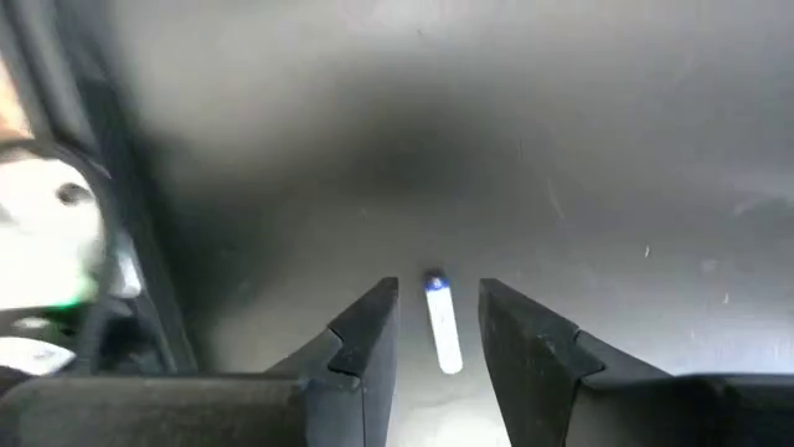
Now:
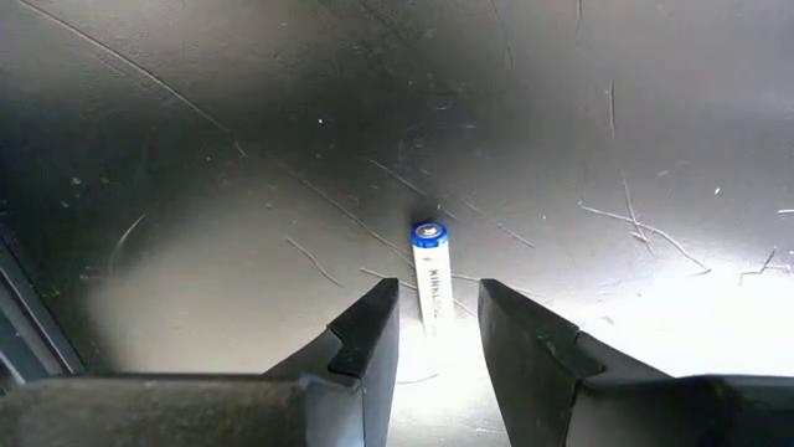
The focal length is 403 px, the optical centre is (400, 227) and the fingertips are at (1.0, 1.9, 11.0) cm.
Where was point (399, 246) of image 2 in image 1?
[417, 294]
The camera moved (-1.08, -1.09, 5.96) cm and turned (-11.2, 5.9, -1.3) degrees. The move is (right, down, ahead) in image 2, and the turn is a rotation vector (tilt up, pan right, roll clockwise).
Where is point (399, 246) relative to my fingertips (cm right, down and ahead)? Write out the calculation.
In image 1: (417, 294)
Lens distortion: small
Without the rotation = (417, 294) rotated by (11.2, -5.9, 1.3) degrees = (375, 214)
Disparity in y = 214 - 246 = -32 px
Pixels from centre = 214 - 227 = -13 px
Depth = (focal length · move down - pixels from centre · move ahead) / disparity = (403 · (-1.09) - (-13) · 5.96) / (-32) = (-439.27 - (-77.48)) / (-32) = -361.79 / (-32) = 11.3 cm
Right of the camera = (x - centre x) · depth / focal length = (399 - 400) · 11.3 / 403 = 0.0 cm
Down from the camera = (y - centre y) · depth / focal length = (246 - 227) · 11.3 / 403 = 0.5 cm
From the fingertips = (right, down, depth) - fingertips = (0.0, 0.5, 11.3) - (1.0, 1.9, 11.0) = (-1.0, -1.4, 0.3) cm
Between the fingers? maybe
